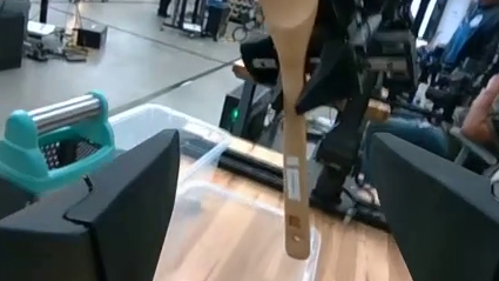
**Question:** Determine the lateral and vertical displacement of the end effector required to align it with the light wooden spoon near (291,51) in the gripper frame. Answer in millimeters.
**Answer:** Right 34 mm, then down 29 mm

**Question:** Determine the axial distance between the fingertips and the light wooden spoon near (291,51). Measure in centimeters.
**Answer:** 23.7 cm

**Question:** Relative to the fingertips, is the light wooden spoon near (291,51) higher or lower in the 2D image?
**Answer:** Higher

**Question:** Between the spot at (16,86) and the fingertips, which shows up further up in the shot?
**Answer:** The spot at (16,86)

